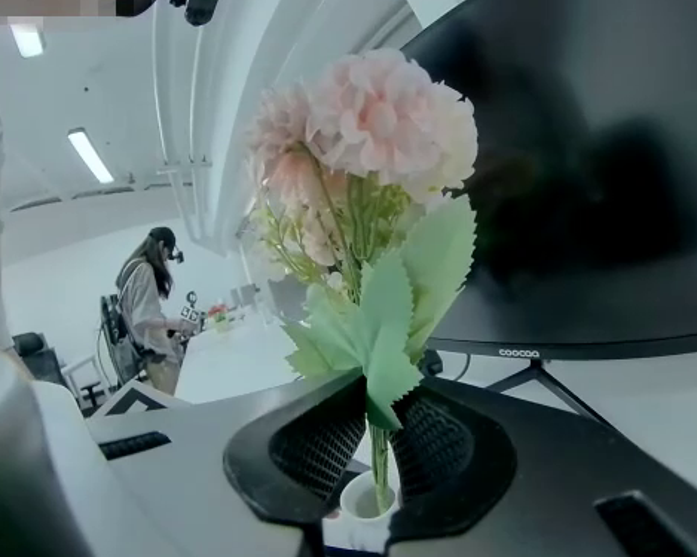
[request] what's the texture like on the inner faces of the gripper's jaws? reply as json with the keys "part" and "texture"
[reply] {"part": "inner faces of the gripper jaws", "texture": "grid-like, bumpy"}
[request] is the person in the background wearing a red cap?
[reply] no, the cap is black
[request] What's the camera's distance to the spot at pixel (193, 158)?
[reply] 1.335 m
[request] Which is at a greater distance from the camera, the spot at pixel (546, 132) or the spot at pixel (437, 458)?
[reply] the spot at pixel (546, 132)
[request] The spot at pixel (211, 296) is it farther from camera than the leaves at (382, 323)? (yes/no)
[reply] yes
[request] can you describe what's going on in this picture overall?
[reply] a black gripper is around the stem of a bunch of pale pink flowers with green leaves, with a small white vase at the bottom and a big dark screen on the right. in the background, someone with long dark hair and a cap is standing at a white table in a bright white room.
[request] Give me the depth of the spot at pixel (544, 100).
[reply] 0.099 m
